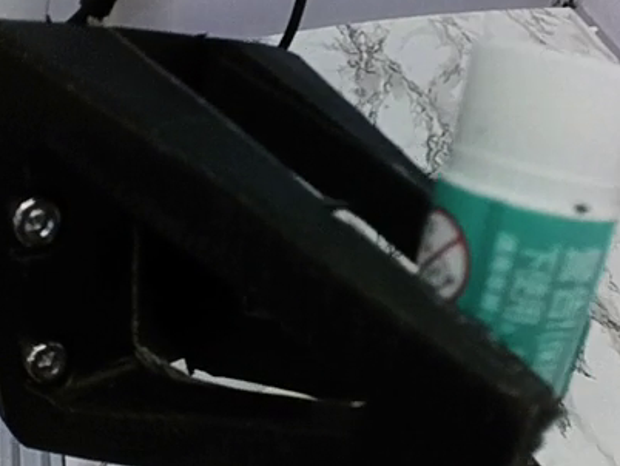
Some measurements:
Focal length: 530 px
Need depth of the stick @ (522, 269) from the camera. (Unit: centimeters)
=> 4.5 cm
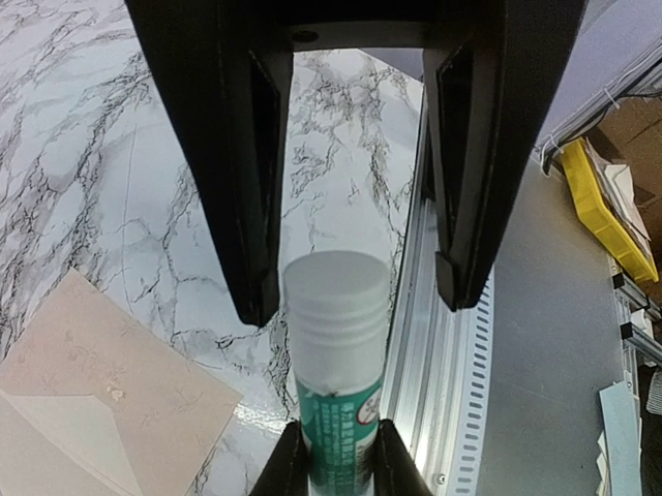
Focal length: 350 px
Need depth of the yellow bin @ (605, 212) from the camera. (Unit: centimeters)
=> 49.7 cm
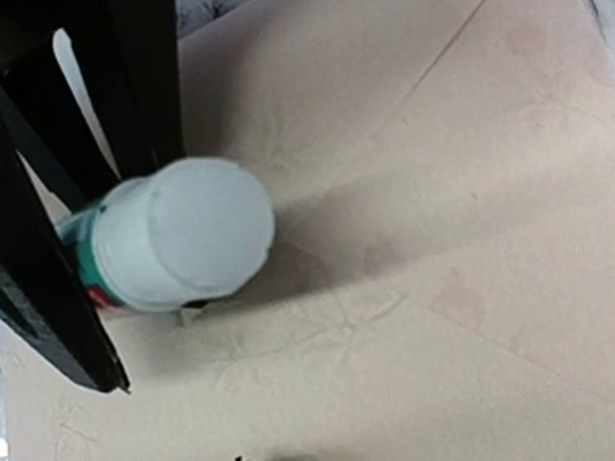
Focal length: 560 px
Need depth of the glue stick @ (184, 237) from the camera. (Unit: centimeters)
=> 6.5 cm
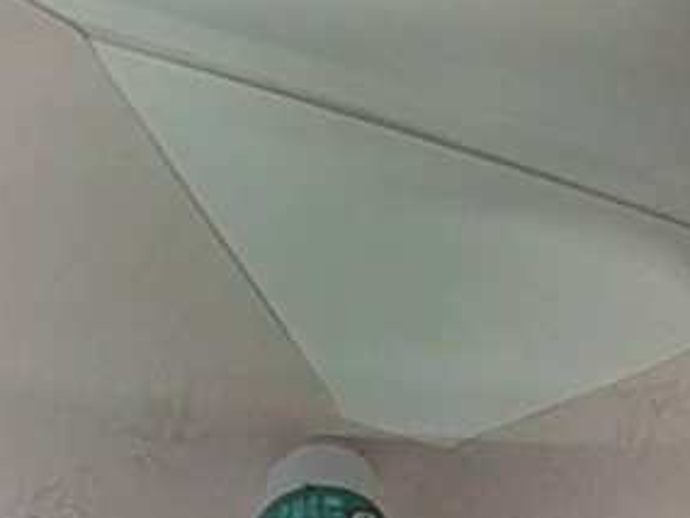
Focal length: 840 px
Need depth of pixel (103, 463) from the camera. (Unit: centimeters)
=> 12.9 cm
